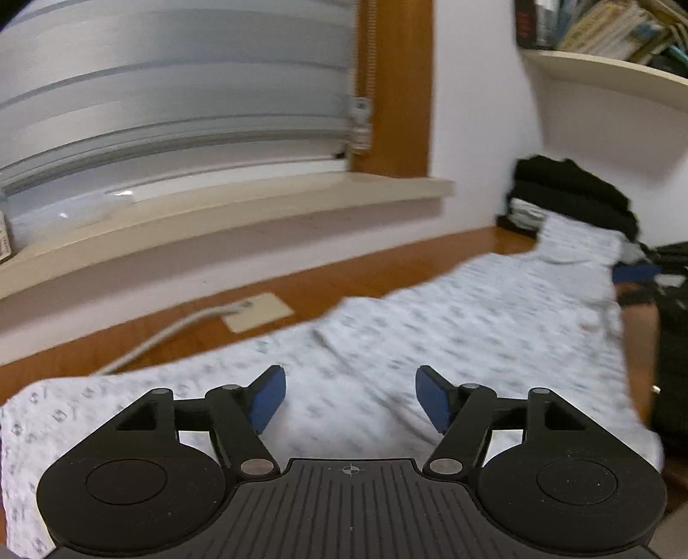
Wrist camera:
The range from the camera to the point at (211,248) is 0.338 m.
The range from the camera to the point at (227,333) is 0.291 m.
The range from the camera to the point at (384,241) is 0.495 m.
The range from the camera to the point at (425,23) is 0.350 m.
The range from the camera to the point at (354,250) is 0.465 m.
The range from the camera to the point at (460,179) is 0.556 m.
